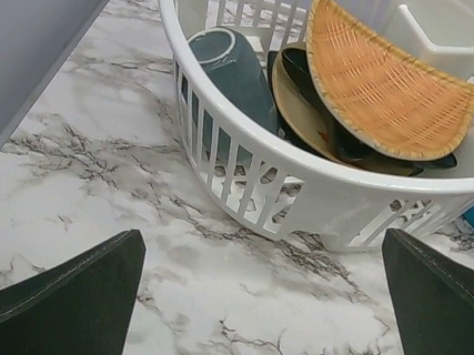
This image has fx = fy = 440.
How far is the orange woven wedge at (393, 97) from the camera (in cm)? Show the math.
True size ≈ 19.2 cm
Edge pixels: (306, 43), (462, 140)
Size in the image = √((462 − 306)² + (140 − 43)²) = 184 px
Distance from the camera = focal length × true size ÷ size in the image = 440 × 19.2 ÷ 184 = 45.9 cm
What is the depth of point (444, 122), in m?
0.483
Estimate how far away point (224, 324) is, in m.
0.376
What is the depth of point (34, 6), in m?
0.473
